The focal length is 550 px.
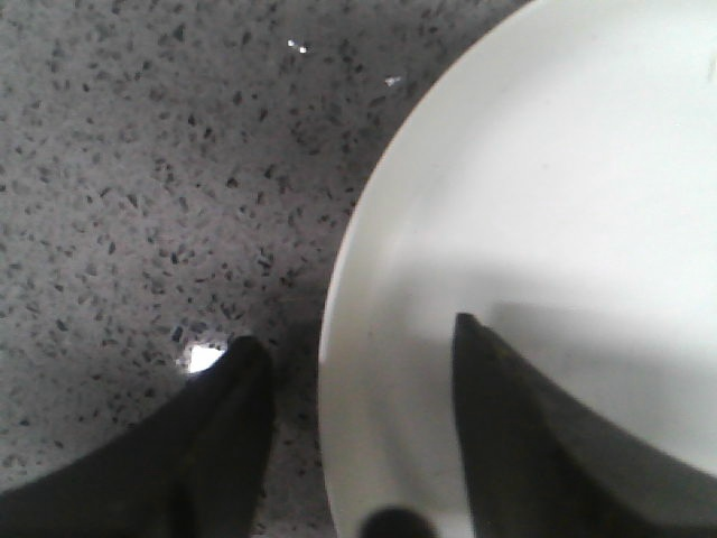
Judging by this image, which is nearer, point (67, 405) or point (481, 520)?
point (481, 520)

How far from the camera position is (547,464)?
7.8 cm

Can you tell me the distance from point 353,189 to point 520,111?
0.136 feet

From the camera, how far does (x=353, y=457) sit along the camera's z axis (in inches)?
4.85

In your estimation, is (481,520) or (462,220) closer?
(481,520)

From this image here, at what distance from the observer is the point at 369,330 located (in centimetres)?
12.4

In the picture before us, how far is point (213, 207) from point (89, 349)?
1.76 inches

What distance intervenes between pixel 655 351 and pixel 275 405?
0.088m

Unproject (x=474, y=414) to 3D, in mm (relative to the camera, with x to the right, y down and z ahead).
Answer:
(23, 33, 108)

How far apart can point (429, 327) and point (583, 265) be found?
0.038 meters

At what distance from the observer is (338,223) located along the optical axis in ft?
0.429

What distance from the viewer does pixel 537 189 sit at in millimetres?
127

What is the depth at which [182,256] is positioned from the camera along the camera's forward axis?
0.132m

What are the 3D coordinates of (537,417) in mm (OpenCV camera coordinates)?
(26, 26, 82)

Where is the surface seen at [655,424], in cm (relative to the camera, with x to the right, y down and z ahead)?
(6.8, 4.1, 12.7)

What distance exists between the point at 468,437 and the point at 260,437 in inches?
1.66

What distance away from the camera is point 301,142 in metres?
0.131

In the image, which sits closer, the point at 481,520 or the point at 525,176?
the point at 481,520

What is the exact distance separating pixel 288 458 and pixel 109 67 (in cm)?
10.2

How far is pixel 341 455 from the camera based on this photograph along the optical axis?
0.400ft

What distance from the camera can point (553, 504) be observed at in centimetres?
7.5
